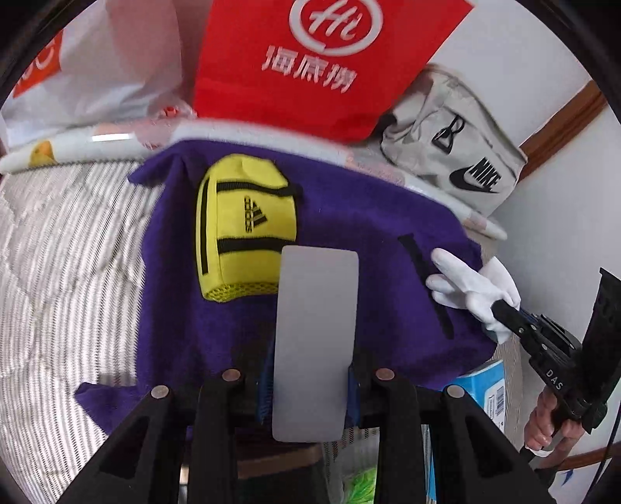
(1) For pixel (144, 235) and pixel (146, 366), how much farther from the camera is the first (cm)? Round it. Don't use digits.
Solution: Three centimetres
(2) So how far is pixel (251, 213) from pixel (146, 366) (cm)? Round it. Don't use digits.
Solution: Eleven centimetres
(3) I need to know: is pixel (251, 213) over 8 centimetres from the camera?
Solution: Yes
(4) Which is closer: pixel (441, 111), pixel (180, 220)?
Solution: Pixel (180, 220)
